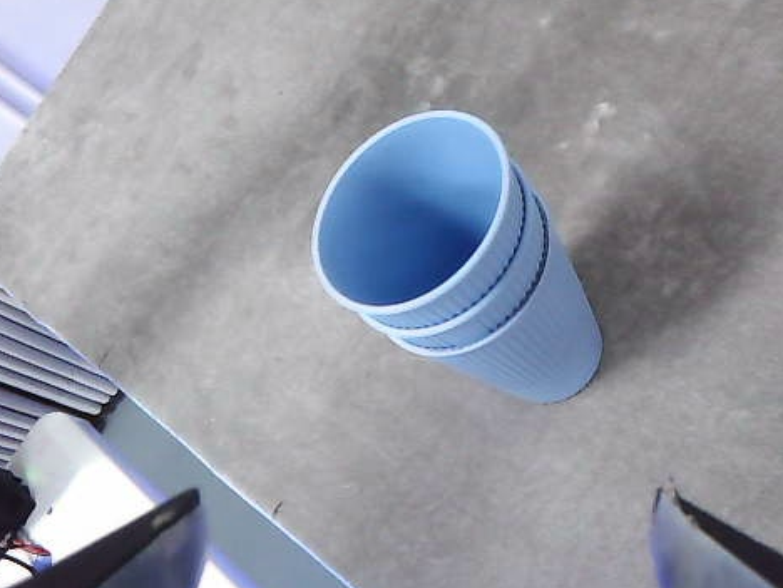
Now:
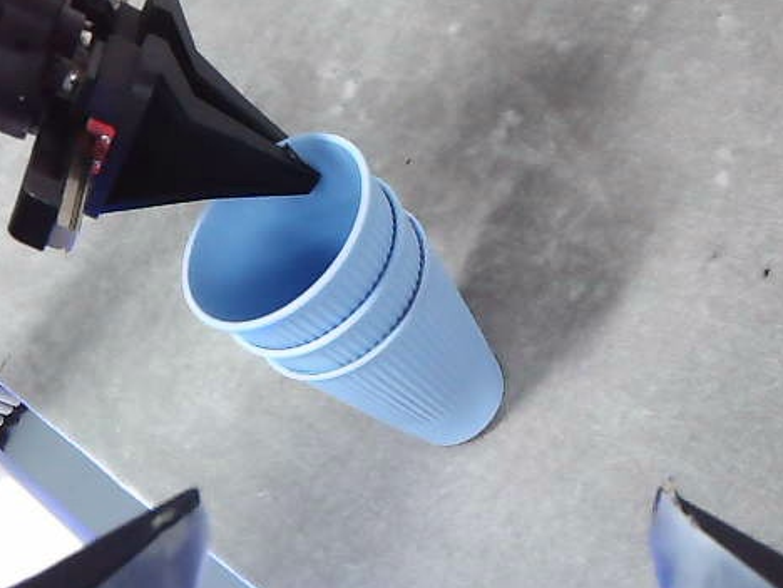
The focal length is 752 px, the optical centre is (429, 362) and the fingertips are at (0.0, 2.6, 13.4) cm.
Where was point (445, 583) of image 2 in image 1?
[530, 582]
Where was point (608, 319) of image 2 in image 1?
[703, 317]
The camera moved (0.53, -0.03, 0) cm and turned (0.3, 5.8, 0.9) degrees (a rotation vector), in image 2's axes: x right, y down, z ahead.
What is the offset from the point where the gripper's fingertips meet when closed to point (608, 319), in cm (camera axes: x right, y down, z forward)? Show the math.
Same point in image 1: (703, 317)
Lens distortion: small, but the shift is too small to rely on once the turn is undone
Depth ≈ 36.7 cm
Right of the camera = (x - centre x) · depth / focal length = (608 - 429) · 36.7 / 752 = 8.7 cm
Down from the camera = (y - centre y) · depth / focal length = (319 - 362) · 36.7 / 752 = -2.1 cm
From the fingertips = (right, down, depth) - fingertips = (8.7, -2.1, 36.7) - (0.0, 2.6, 13.4) = (8.7, -4.7, 23.3) cm
Between the fingers? no
